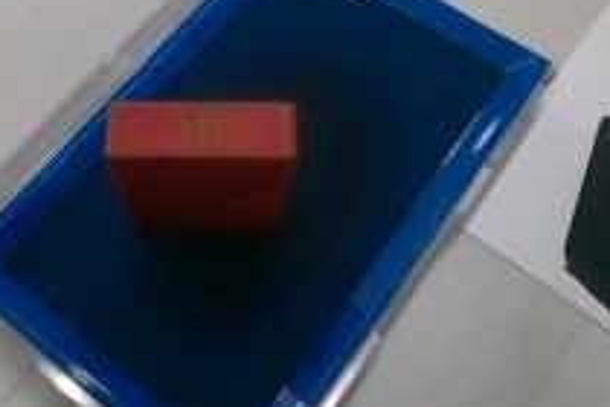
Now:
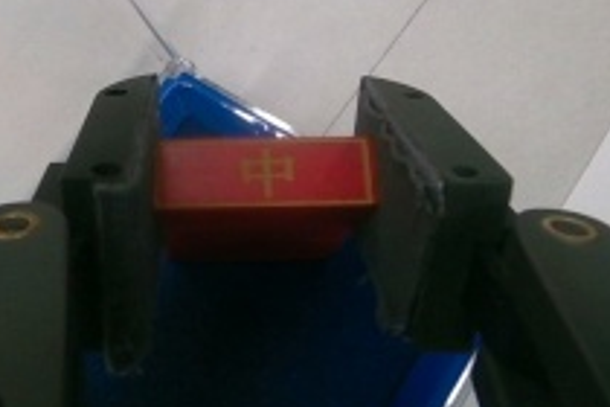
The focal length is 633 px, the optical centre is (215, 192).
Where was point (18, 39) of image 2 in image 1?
out of view
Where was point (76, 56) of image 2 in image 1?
out of view
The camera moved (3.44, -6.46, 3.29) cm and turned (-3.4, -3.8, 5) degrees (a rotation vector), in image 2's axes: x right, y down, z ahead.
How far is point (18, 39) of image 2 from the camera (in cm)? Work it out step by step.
In image 1: out of view, so can't triangulate
Depth ≈ 16.9 cm
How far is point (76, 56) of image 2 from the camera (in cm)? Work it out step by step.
In image 1: out of view, so can't triangulate
Depth ≈ 16.5 cm
